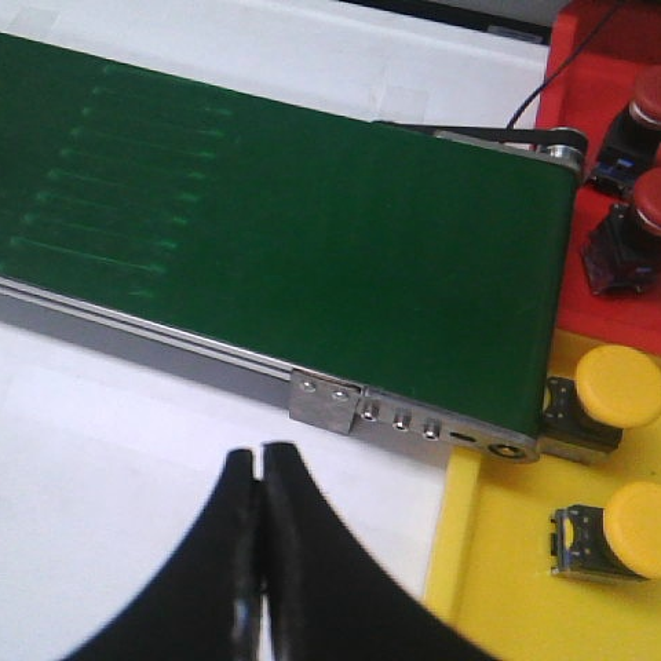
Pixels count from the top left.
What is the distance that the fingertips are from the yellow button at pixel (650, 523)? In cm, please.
The fingertips are 22.3 cm from the yellow button at pixel (650, 523).
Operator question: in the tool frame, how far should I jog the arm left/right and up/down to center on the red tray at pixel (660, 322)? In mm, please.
The in-plane displacement from the gripper axis to the red tray at pixel (660, 322) amounts to 225 mm to the right and 70 mm down.
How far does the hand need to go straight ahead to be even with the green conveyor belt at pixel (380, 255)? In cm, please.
Around 22.7 cm forward.
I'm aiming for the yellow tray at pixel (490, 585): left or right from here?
The answer is right.
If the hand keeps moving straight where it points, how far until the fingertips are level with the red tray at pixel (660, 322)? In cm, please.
26.7 cm in the pointing direction.
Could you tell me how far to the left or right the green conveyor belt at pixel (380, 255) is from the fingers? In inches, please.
It's 2.2 in to the right.
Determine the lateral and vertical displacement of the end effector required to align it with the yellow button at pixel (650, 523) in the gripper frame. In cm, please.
In the gripper's frame, pointing the fingers straight at the yellow button at pixel (650, 523) calls for a shift of 15.2 cm to the right and 10.1 cm down.
